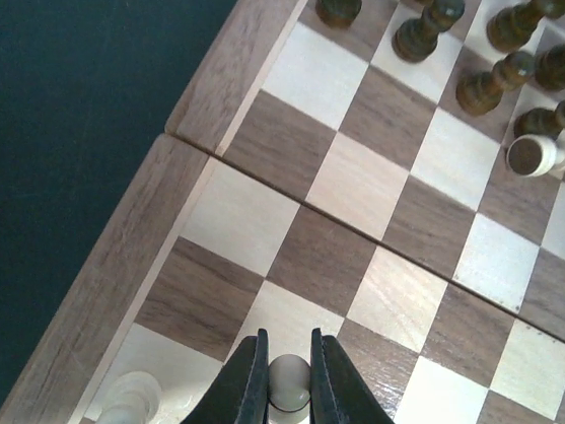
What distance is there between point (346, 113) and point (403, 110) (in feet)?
0.07

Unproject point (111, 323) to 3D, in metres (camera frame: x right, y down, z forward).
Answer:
(-0.052, 0.033, 0.119)

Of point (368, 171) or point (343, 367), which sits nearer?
point (343, 367)

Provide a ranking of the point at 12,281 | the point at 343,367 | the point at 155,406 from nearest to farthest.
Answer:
the point at 343,367
the point at 155,406
the point at 12,281

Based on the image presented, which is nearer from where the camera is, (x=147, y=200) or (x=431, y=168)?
(x=147, y=200)

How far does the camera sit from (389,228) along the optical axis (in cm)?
14.0

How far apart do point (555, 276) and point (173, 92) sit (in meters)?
0.17

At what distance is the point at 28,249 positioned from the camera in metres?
0.14

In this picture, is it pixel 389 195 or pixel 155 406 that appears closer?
pixel 155 406

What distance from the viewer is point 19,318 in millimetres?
137

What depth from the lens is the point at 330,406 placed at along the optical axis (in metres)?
0.06

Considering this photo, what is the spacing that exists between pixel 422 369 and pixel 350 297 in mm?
37

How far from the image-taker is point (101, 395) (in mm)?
117

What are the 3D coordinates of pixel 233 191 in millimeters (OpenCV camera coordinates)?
(-16, -7, 131)

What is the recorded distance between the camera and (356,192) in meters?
0.14

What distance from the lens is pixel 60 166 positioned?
0.15 metres

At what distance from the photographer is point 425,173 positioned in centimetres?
14.6

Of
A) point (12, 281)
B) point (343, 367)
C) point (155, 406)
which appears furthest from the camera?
point (12, 281)

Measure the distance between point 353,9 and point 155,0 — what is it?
0.08 metres

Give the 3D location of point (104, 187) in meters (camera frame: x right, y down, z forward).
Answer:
(-0.066, -0.009, 0.148)

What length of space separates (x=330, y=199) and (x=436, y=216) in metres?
0.04

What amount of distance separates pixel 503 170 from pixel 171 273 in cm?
12.9

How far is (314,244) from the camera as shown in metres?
0.13
